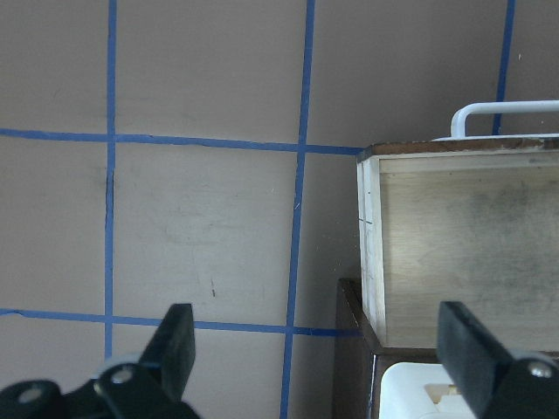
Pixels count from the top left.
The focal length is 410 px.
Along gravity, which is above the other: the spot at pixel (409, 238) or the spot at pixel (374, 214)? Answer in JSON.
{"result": "spot at pixel (374, 214)"}
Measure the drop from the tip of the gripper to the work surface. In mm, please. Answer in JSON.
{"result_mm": 360}
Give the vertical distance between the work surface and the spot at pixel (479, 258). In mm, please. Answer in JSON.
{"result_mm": 125}
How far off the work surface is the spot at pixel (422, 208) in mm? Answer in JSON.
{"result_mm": 119}
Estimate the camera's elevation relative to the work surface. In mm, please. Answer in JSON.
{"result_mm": 514}
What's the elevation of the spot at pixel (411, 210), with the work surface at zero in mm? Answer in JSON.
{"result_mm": 119}
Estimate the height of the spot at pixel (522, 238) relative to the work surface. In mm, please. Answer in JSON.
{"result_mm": 122}
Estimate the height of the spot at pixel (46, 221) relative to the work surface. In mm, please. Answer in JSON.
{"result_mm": 0}
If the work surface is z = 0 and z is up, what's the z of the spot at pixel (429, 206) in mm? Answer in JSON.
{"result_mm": 119}
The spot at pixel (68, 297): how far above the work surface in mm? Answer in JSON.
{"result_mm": 0}
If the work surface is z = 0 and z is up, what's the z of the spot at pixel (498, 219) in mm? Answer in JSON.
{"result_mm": 120}
